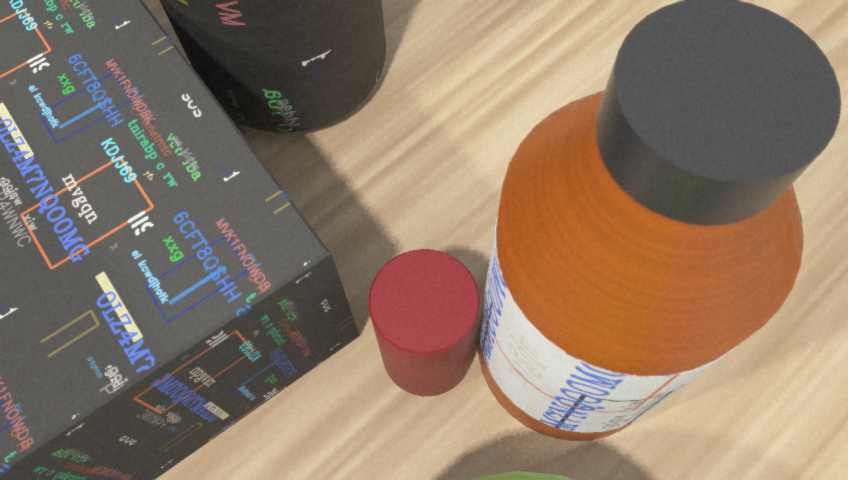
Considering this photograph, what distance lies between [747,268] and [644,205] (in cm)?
2.3

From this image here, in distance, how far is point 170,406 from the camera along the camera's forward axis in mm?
170

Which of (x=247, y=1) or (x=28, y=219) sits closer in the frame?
(x=28, y=219)

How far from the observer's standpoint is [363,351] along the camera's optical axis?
21.7 centimetres

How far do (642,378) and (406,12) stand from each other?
17.7 cm

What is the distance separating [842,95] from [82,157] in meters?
0.238

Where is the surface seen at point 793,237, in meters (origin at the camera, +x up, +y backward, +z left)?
(0.000, -0.123, -0.062)

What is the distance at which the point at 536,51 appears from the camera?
26.0 centimetres

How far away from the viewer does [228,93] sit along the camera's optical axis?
0.227 metres

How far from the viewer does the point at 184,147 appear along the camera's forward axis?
6.75 inches

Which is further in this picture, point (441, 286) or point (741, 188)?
point (441, 286)

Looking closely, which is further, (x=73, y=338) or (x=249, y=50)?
(x=249, y=50)

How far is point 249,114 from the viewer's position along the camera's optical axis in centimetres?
23.4

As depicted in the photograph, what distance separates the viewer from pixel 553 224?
0.400ft

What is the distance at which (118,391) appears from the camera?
14.9cm

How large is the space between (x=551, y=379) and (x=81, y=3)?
0.495 ft

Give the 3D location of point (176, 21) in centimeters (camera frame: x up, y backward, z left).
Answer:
(6.1, -20.5, 6.9)
